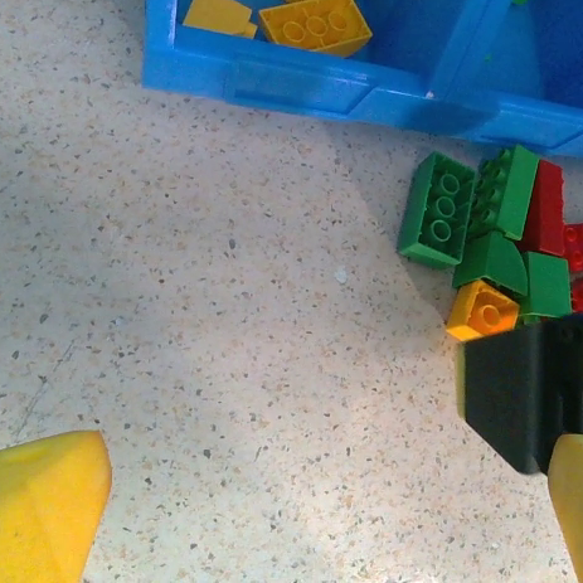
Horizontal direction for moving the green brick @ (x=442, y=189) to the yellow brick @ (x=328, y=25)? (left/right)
left

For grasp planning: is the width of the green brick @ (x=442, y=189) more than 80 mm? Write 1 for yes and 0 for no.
0

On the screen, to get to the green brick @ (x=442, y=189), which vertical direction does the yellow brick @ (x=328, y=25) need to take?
down

